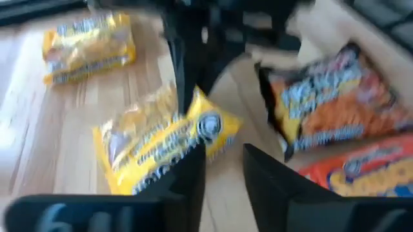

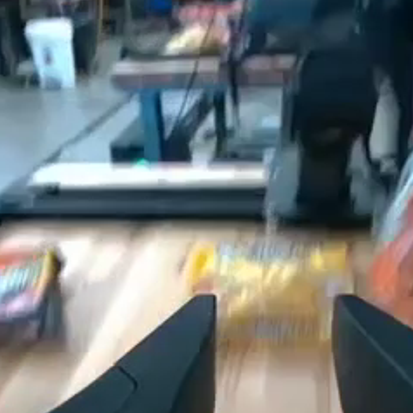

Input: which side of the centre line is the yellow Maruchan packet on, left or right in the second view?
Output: Right
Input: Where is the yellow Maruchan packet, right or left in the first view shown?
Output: Left
